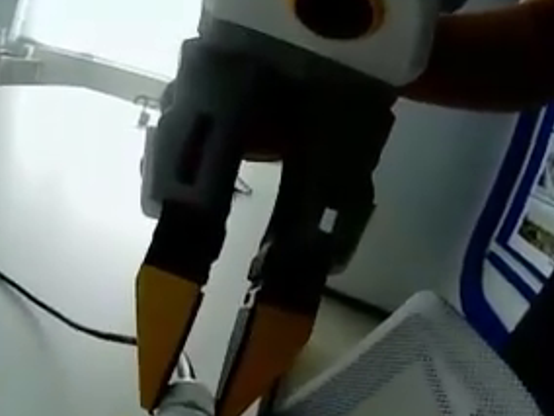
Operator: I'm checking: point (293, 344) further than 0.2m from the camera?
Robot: no
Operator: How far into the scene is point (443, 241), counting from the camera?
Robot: approximately 2.31m
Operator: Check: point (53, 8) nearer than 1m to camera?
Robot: no
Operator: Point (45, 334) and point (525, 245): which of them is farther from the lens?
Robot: point (525, 245)
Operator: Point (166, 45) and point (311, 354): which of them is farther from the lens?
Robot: point (166, 45)
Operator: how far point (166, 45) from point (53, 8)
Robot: approximately 0.94m
